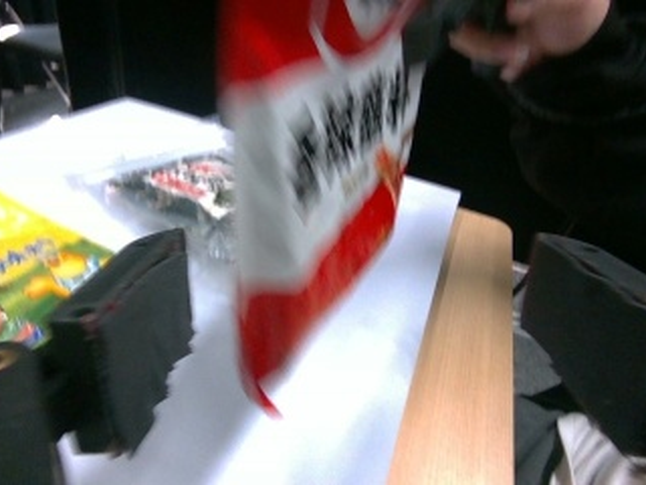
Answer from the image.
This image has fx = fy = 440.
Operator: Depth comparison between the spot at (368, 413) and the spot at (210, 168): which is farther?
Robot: spot at (210, 168)
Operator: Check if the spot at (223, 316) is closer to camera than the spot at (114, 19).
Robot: yes
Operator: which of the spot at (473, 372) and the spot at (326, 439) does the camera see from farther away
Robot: spot at (473, 372)
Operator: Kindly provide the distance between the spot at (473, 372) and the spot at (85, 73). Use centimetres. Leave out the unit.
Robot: 152.3
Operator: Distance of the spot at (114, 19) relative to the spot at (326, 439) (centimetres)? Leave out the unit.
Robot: 148.0
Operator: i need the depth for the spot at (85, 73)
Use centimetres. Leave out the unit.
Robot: 139.7
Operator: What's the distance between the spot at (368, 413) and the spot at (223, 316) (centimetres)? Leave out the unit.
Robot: 12.0
